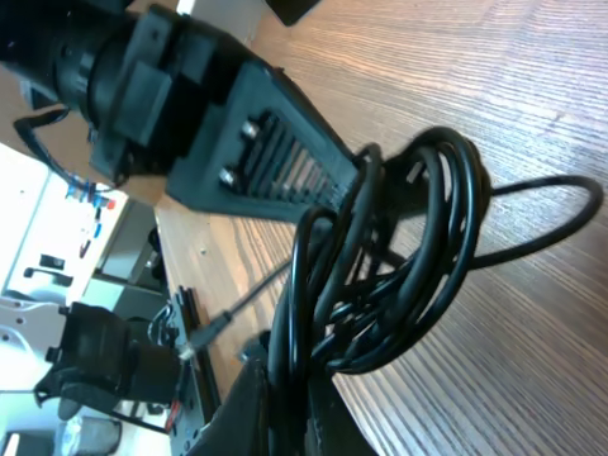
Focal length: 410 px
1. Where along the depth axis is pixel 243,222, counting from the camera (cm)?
The camera is 51.7 cm from pixel 243,222.
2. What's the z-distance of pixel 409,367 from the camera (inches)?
Looks like 10.2 in.
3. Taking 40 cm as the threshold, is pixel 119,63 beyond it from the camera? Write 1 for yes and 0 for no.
0
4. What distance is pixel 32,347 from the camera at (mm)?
340 mm or so.
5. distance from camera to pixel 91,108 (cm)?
Roughly 17.3 cm from the viewpoint.
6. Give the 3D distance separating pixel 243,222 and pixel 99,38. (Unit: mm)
roughly 359 mm
